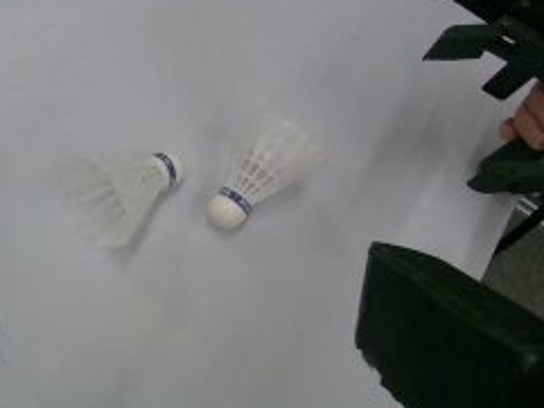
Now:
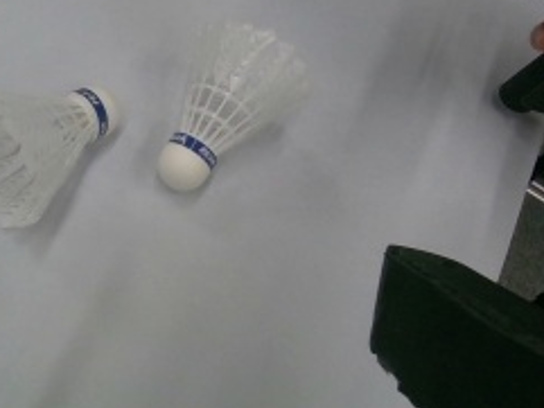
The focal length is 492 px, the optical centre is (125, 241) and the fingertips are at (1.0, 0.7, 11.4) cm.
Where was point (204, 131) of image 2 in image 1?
[243, 188]
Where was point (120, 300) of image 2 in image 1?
[176, 304]
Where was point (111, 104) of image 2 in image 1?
[179, 164]
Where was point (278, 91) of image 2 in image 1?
[298, 163]
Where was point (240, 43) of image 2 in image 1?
[272, 129]
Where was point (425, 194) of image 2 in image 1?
[413, 239]
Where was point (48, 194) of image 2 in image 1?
[133, 226]
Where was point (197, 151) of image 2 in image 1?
[238, 202]
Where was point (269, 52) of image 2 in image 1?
[292, 137]
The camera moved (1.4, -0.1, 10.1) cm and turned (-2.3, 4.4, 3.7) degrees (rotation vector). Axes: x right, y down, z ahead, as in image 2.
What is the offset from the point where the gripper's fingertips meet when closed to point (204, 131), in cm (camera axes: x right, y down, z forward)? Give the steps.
Same point in image 1: (243, 188)
Lens distortion: small
Corrected for the turn = (243, 188) rotated by (2.3, -4.4, -3.7) degrees = (200, 163)
Parallax in y = 163 − 131 = 32 px
Pixels from centre = 163 − 241 = -78 px
Depth = (focal length × move down − pixels from centre × move ahead) / parallax = (492 × (-0.1) − (-78) × 10.1) / 32 = (-49.2 − (-787.8)) / 32 = 738.6 / 32 = 23.1 cm
Right of the camera = (x − centre x) × depth / focal length = (204 − 125) × 23.1 / 492 = 3.7 cm
Down from the camera = (y − centre y) × depth / focal length = (131 − 241) × 23.1 / 492 = -5.2 cm
Offset = (right, down, depth) − fingertips = (3.7, -5.2, 23.1) − (1.0, 0.7, 11.4) = (2.7, -5.9, 11.7) cm
Between the fingers? no
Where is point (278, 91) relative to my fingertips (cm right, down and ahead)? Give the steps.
Same point in image 1: (298, 163)
Lens distortion: small
Corrected for the turn = (298, 163) rotated by (2.3, -4.4, -3.7) degrees = (252, 135)
Parallax in y = 135 − 91 = 44 px
Pixels from centre = 135 − 241 = -106 px
Depth = (focal length × move down − pixels from centre × move ahead) / parallax = (492 × (-0.1) − (-106) × 10.1) / 44 = (-49.2 − (-1070.6)) / 44 = 1021.4 / 44 = 23.2 cm
Right of the camera = (x − centre x) × depth / focal length = (278 − 125) × 23.2 / 492 = 7.2 cm
Down from the camera = (y − centre y) × depth / focal length = (91 − 241) × 23.2 / 492 = -7.1 cm
Offset = (right, down, depth) − fingertips = (7.2, -7.1, 23.2) − (1.0, 0.7, 11.4) = (6.2, -7.8, 11.8) cm
Between the fingers? no
